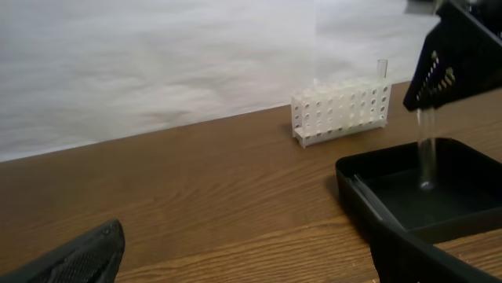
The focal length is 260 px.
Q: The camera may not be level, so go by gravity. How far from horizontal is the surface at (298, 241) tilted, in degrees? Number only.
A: 0
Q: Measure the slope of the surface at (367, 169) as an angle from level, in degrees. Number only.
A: 83
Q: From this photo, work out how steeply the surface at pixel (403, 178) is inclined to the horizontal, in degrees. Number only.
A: 2
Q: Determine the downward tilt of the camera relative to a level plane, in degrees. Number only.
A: 29
